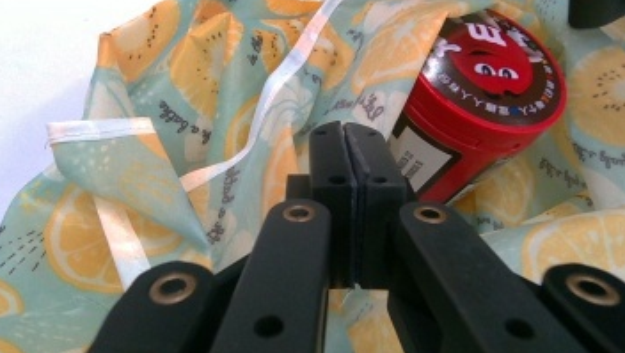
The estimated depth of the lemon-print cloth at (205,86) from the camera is 15.6 centimeters.
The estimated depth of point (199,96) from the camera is 15.5 centimeters.
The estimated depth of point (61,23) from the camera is 20.2 centimeters.
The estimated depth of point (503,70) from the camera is 13.5 centimeters.
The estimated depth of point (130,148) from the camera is 10.0 centimeters.
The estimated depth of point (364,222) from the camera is 8.3 centimeters.
